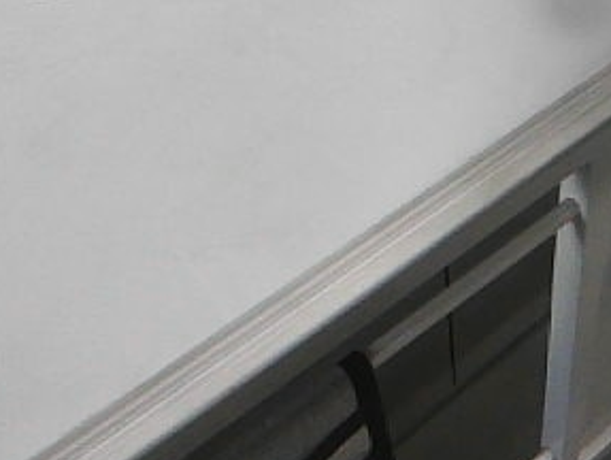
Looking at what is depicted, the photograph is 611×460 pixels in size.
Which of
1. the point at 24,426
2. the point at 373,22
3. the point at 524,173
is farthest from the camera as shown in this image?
the point at 524,173

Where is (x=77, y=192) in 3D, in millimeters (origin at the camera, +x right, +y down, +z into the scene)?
(-65, -11, 317)

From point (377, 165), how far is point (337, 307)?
51 mm

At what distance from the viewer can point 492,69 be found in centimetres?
37.4

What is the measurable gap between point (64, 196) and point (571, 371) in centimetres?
39.3

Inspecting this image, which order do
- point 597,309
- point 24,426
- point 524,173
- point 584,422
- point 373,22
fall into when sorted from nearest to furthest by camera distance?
point 24,426, point 373,22, point 524,173, point 597,309, point 584,422

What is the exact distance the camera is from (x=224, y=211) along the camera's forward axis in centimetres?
33.8

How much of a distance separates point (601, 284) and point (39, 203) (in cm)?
35.7

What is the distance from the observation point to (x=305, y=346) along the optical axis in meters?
0.359

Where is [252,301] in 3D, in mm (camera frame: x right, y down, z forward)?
(-17, 23, 346)

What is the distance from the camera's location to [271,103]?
0.339 m

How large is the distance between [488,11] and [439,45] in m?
0.024

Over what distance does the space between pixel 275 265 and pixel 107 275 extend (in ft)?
0.178

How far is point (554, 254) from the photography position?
20.99 inches

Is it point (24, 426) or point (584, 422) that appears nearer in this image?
point (24, 426)

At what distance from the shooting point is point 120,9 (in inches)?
12.41

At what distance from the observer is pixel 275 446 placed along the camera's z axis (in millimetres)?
451

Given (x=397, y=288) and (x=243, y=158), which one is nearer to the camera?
(x=243, y=158)

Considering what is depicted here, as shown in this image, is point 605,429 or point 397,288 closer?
point 397,288

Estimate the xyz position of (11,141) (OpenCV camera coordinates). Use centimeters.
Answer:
(-8.0, -2.4, 30.7)

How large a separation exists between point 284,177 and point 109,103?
60mm

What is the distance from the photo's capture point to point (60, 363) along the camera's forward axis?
32.2cm

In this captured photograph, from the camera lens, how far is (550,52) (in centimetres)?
38.5
